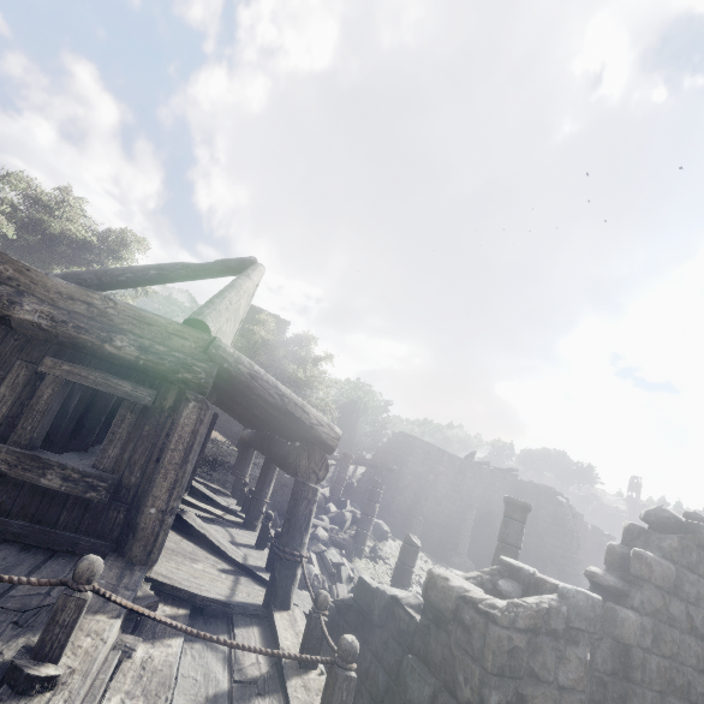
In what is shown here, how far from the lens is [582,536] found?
30.8 meters

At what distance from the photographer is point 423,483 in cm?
2618

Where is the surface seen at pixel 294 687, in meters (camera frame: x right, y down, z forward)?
(-0.55, 3.31, 3.83)

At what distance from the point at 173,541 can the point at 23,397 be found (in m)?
3.35

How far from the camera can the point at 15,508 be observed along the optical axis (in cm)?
460

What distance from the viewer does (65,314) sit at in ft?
16.8

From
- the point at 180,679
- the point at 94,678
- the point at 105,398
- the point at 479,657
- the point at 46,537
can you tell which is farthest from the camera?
the point at 105,398

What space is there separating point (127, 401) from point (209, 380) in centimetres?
103

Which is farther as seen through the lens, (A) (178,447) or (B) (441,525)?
(B) (441,525)

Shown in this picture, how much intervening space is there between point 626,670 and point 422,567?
13343mm

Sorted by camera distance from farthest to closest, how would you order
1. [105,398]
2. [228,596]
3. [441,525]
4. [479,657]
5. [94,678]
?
[441,525] > [105,398] > [228,596] > [479,657] > [94,678]

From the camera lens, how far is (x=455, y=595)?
15.4ft

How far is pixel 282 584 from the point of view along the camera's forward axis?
540 centimetres

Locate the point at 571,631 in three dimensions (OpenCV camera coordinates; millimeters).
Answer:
(2489, 3167, 4323)

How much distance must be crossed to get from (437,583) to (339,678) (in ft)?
7.06

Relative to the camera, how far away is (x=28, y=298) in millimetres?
5031

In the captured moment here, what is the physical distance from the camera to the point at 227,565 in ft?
21.7

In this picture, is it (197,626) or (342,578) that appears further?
(342,578)

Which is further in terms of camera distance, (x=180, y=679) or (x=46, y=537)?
(x=46, y=537)

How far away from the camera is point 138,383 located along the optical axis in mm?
5307

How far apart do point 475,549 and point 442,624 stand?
27.2 metres

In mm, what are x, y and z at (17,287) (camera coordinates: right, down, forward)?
(-4294, -821, 5053)

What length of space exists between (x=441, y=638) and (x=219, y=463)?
42.9 feet
